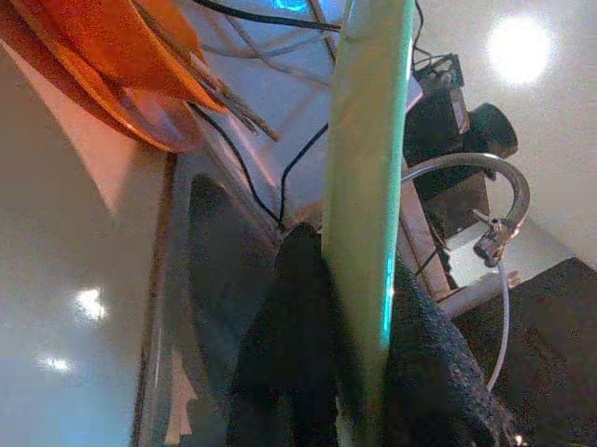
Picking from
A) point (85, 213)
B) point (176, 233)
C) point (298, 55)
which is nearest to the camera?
point (85, 213)

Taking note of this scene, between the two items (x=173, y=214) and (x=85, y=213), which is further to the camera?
(x=173, y=214)

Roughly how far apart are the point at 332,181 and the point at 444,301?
2.370ft

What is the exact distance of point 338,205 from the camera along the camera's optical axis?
71 mm

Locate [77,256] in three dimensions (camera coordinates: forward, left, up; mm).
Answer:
(159, 95, -12)

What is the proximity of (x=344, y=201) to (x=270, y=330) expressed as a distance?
26 mm

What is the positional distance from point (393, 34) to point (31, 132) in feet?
0.57

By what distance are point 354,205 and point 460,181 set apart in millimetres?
706

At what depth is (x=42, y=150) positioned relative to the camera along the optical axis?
17.0 centimetres

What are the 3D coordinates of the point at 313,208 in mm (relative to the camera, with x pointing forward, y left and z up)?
(622, -21, 32)

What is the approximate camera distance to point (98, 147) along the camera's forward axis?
21.7 centimetres

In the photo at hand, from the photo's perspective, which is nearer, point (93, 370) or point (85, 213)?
point (93, 370)

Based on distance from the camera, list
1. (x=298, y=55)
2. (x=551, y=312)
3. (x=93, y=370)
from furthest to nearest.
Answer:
(x=551, y=312)
(x=298, y=55)
(x=93, y=370)

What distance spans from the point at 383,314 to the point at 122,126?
0.843ft

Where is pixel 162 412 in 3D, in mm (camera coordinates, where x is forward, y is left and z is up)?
(154, 57, -76)

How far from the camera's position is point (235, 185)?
0.49 meters

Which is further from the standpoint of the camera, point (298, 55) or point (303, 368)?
point (298, 55)

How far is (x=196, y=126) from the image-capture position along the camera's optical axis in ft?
1.23

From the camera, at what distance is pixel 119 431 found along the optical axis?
0.439 feet

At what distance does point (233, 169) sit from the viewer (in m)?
0.53

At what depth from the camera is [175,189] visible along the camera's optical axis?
30.1cm

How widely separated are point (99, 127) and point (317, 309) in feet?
0.72

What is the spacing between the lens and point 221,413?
0.20 metres
